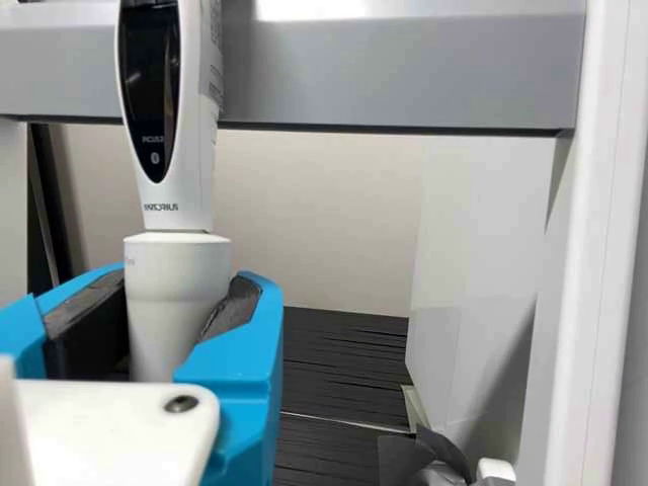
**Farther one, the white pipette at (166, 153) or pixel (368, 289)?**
Pixel (368, 289)

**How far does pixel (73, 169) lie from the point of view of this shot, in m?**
0.980 m

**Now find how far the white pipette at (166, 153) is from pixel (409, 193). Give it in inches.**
29.8 in

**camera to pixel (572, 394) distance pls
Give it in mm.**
149 mm

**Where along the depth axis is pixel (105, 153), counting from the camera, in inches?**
37.4 in

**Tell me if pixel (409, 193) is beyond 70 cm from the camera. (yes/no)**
Yes

